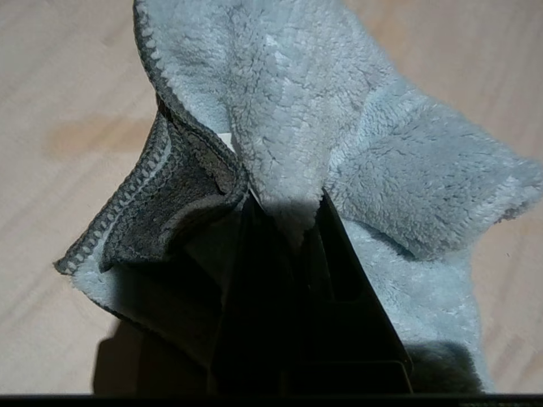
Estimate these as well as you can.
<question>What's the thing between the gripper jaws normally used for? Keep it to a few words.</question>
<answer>Wiping and drying surfaces</answer>
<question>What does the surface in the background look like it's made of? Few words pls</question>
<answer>Pale wood or wood-look laminate</answer>
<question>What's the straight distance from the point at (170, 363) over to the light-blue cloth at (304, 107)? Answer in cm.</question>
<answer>around 9.5 cm</answer>
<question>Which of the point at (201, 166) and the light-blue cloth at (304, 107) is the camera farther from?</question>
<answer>the point at (201, 166)</answer>
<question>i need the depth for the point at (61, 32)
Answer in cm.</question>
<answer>around 13.4 cm</answer>
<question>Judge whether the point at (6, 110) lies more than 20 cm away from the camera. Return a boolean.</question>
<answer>false</answer>
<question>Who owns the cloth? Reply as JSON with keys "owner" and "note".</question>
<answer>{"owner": null, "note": "can't tell from the photo"}</answer>
